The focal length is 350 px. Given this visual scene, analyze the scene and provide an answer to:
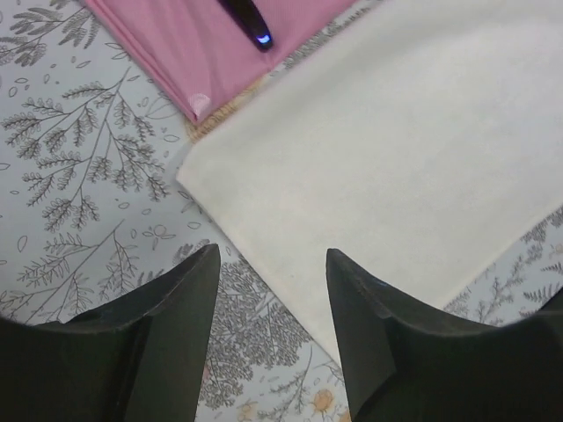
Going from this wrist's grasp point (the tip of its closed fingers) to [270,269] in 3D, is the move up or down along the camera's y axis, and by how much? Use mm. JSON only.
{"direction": "down", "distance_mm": 25}

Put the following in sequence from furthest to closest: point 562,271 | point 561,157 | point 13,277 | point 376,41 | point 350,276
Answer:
point 562,271
point 561,157
point 376,41
point 13,277
point 350,276

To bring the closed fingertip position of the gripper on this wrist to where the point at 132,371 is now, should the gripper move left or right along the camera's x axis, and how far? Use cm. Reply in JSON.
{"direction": "left", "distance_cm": 2.4}

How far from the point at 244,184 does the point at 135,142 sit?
0.080 meters

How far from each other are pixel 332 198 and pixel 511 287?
206mm

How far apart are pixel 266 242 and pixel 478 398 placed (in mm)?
221

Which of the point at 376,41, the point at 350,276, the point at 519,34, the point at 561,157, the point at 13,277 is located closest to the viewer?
the point at 350,276

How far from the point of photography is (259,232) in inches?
10.25

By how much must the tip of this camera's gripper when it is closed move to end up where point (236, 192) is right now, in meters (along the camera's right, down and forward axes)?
(-0.027, -0.033, 0.102)

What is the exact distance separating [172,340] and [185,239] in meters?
0.169

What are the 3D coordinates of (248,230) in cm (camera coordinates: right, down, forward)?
(-1.9, 1.2, 25.8)

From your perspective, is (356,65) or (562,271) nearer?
(356,65)

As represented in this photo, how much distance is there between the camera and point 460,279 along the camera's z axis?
0.310m

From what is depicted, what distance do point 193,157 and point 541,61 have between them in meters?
0.302

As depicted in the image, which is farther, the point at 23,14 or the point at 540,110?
the point at 540,110

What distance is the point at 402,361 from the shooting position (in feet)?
0.199

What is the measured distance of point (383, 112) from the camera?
267 mm

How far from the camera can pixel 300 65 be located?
248 millimetres

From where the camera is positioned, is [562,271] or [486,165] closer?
[486,165]

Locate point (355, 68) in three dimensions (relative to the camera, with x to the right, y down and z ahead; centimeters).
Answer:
(6.1, -10.9, 25.7)

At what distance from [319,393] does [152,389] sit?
0.859 feet

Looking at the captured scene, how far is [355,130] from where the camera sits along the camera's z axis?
26.5cm

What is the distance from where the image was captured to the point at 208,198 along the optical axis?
248mm

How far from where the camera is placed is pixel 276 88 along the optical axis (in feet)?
0.809

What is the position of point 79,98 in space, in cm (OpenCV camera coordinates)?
(-12.6, -7.5, 22.0)

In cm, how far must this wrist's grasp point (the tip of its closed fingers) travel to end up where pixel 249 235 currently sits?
11.1

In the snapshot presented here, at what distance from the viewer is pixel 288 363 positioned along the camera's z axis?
0.285 m
